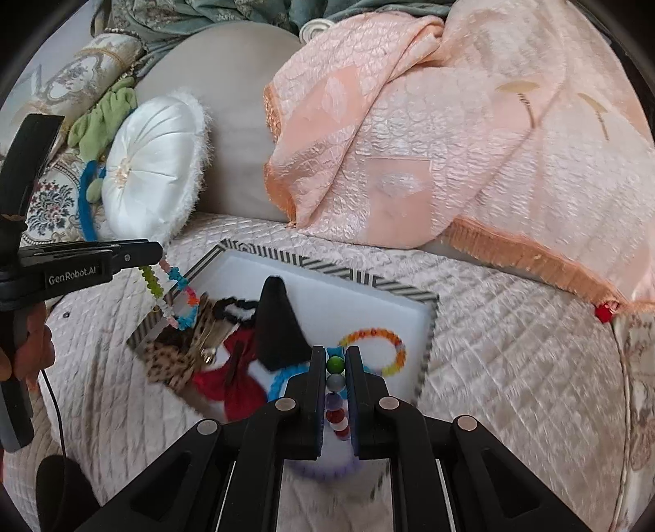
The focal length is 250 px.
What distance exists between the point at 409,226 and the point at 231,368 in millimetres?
297

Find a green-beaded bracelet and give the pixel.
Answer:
[176,288]

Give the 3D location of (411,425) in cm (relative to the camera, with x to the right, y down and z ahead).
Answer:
(2.3, 3.8, 6.1)

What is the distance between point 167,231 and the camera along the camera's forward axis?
42.2 cm

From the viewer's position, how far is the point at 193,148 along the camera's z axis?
0.379m

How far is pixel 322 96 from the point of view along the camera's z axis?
0.288 meters

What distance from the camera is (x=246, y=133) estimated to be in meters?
0.405

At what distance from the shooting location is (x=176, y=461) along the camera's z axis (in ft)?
0.147

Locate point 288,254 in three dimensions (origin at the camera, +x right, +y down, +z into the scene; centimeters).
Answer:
(-5.5, -4.9, 33.7)

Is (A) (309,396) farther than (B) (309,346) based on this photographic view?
No

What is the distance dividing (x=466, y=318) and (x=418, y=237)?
13.8 cm

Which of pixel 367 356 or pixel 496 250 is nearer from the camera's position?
pixel 367 356

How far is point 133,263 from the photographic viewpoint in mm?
145

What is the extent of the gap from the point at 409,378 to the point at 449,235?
8.54 inches

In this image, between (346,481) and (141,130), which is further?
(141,130)

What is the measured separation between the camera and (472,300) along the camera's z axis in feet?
1.002

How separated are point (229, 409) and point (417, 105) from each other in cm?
43.6

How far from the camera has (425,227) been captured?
0.333 meters
